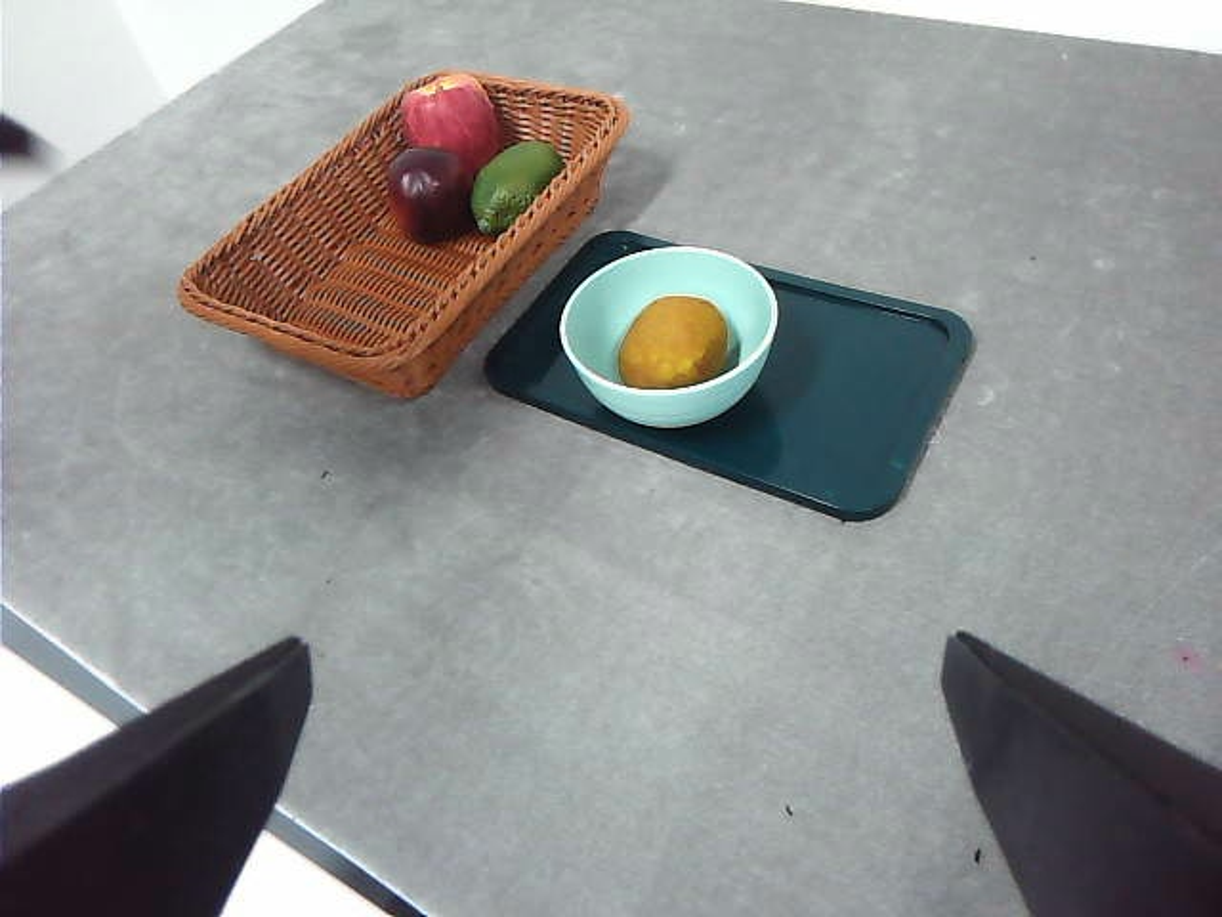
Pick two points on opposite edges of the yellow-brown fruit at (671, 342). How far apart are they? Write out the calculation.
True size ≈ 6.2 cm
Edge pixels: (621, 342), (728, 342)
Apparent size = 728 − 621 = 107 px
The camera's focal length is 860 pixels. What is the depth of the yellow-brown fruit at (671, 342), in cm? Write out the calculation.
Depth = focal length × true size / apparent size = 860 × 6.2 / 107 = 49.8 cm
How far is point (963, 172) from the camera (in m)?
0.613
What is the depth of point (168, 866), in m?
0.092
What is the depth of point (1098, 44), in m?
0.696
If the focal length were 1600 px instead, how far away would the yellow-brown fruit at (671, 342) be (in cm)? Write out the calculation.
Depth = focal length × true size / apparent size = 1600 × 6.2 / 107 = 92.7 cm
